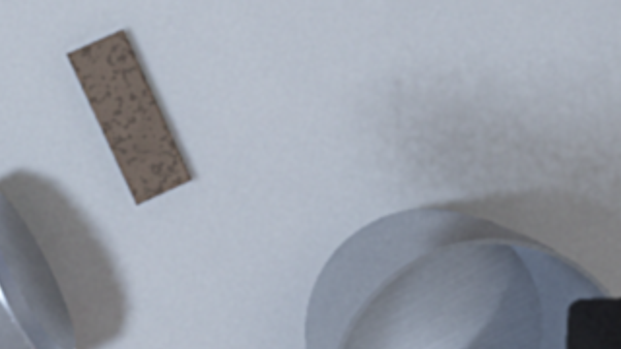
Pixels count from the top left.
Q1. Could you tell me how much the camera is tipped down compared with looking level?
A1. 78°

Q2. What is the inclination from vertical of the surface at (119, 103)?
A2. 90°

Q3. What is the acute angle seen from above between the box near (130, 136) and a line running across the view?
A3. 66°

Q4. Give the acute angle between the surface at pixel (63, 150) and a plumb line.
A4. 90°

